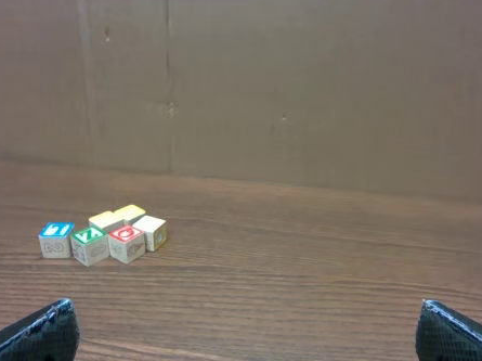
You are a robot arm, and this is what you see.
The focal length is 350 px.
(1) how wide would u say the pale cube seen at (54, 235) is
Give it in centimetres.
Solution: 3.2 cm
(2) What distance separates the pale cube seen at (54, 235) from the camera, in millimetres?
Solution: 394 mm or so.
